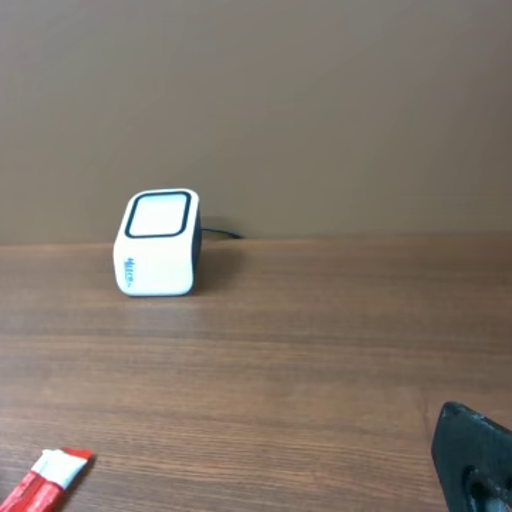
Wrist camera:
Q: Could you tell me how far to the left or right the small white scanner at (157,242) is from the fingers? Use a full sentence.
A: The side offset from the fingertips to the small white scanner at (157,242) works out to 6.3 cm left.
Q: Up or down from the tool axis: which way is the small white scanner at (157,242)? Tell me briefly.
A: It's down in the gripper's frame.
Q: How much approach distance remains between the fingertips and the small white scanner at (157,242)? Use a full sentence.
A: Depth-wise, along the approach, the small white scanner at (157,242) lies in front of the fingers by 39.5 cm.
